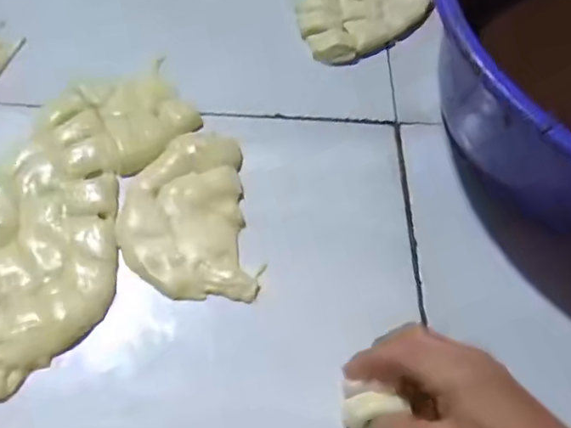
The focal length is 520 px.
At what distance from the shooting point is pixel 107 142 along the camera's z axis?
18.40 inches

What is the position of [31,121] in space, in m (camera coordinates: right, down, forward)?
(-0.239, -0.087, 0.473)

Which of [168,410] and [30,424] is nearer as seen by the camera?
[30,424]

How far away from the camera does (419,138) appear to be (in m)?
0.515

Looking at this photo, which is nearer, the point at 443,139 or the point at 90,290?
the point at 90,290

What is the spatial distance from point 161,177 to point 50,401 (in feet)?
0.653

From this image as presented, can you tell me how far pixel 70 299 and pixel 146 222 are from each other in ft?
0.286

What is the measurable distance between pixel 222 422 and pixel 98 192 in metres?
0.224

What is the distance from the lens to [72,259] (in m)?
0.409

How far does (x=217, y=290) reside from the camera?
1.363 ft

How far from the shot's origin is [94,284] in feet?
1.322

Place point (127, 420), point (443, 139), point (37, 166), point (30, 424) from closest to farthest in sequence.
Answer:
point (30, 424) → point (127, 420) → point (37, 166) → point (443, 139)

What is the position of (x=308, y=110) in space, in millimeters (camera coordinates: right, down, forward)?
(27, -125, 630)

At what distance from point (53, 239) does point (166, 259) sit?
0.094 m

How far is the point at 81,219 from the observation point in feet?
1.404

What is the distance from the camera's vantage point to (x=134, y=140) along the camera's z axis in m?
0.468

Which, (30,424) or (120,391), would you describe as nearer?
(30,424)

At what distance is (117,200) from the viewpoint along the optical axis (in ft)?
1.452

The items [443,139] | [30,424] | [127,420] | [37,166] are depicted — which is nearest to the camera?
[30,424]

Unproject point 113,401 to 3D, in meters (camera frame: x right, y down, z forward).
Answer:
(-0.135, 0.146, 0.396)

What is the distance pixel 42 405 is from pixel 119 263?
0.119m

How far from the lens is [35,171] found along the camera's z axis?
447 millimetres

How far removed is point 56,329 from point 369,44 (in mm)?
414
